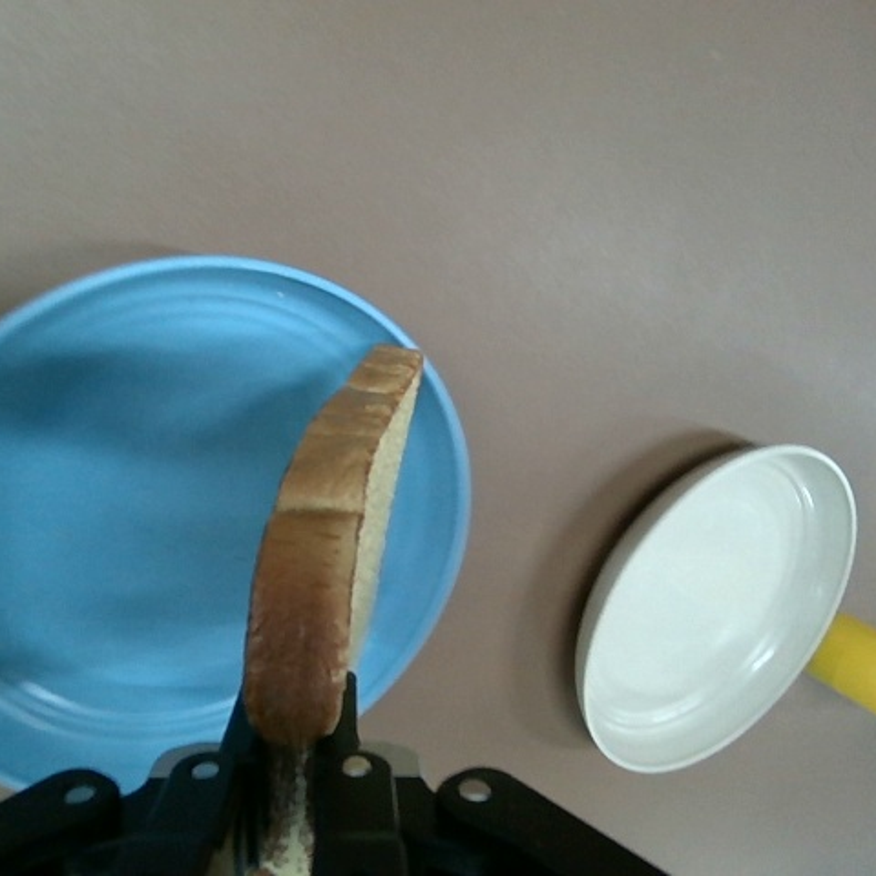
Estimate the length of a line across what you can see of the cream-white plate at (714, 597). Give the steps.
Real size ≈ 19.3 cm
Edges: (607, 755), (817, 452)
Size in pixels = sqrt((817 - 607)^2 + (755 - 452)^2) = 369 px
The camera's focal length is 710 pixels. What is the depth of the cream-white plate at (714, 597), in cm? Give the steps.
Distance = focal length * real size / size in pixels = 710 * 19.3 / 369 = 37.1 cm
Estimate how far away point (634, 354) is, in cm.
31.7
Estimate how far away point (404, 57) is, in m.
0.231
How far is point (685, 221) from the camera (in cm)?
30.3
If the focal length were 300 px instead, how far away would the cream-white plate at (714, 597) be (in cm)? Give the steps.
Distance = focal length * real size / size in pixels = 300 * 19.3 / 369 = 15.7 cm
